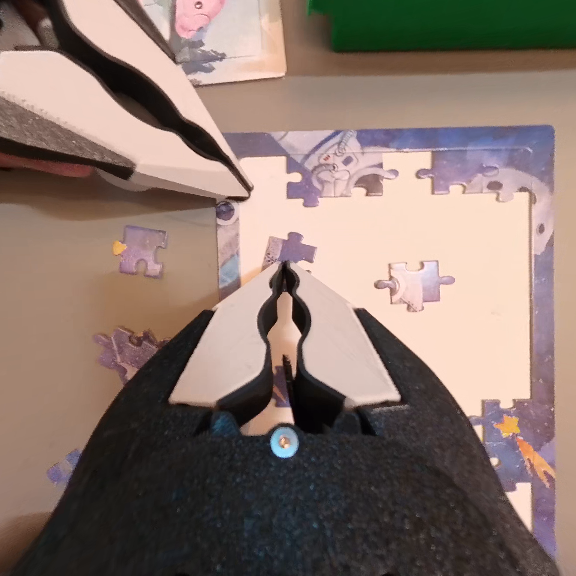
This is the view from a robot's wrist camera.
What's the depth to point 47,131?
Approximately 81 millimetres

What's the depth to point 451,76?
Approximately 154 millimetres

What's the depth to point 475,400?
Approximately 159 millimetres

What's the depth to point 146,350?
Approximately 159 millimetres

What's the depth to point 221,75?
Approximately 154 millimetres

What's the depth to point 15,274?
Approximately 158 millimetres

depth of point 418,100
Approximately 155 millimetres

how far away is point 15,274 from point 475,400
Approximately 313 millimetres

